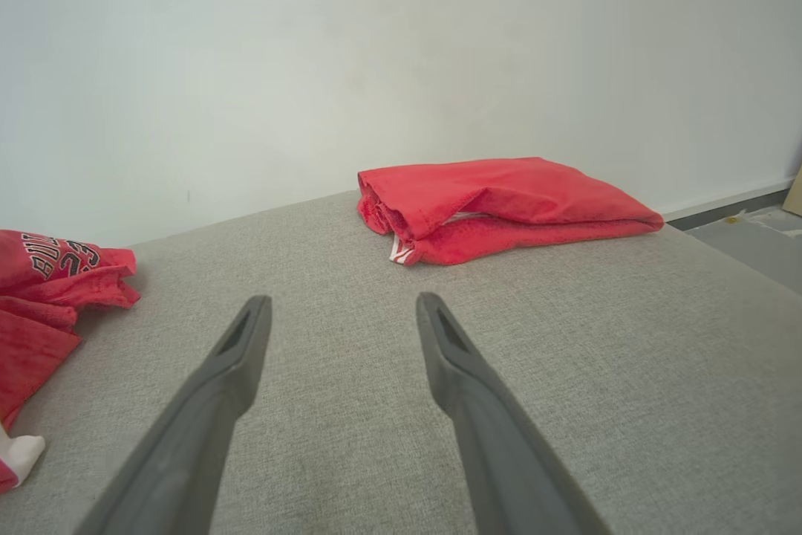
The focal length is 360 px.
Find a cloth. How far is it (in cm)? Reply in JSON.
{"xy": [463, 210], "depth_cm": 26.8}
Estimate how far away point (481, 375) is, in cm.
7.9
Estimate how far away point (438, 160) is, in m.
0.607
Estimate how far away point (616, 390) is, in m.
0.175
